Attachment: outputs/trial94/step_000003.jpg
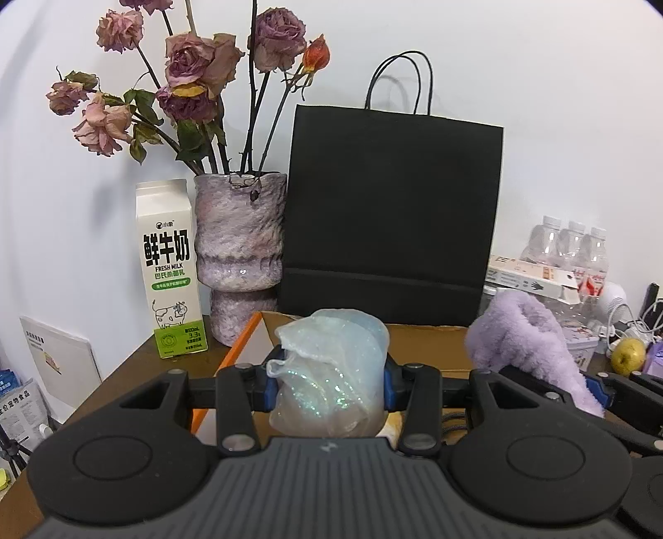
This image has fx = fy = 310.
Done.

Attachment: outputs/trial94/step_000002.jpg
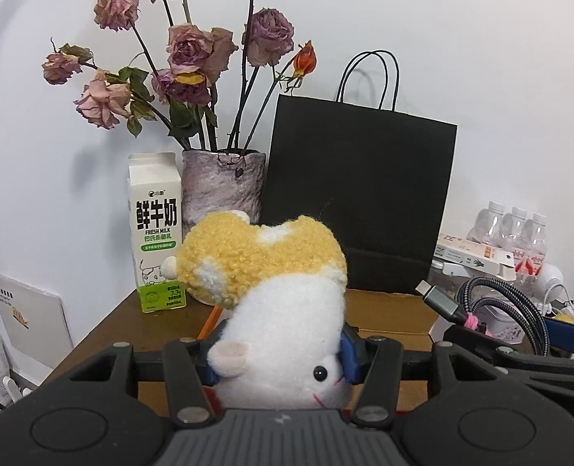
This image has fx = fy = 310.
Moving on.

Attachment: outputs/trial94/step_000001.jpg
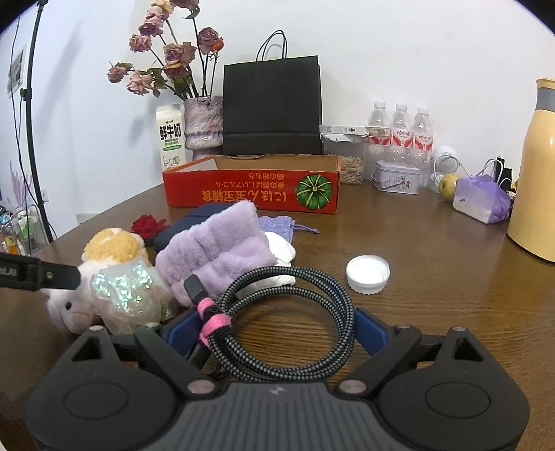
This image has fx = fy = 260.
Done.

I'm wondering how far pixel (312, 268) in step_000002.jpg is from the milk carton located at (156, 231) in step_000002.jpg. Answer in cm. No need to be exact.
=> ~32cm
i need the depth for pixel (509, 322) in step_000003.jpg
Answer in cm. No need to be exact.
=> Approximately 14cm.
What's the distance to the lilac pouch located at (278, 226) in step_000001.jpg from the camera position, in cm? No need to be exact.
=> I'd estimate 36cm.
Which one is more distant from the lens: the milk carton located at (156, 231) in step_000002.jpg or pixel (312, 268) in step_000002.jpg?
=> The milk carton located at (156, 231) in step_000002.jpg sits farther back.
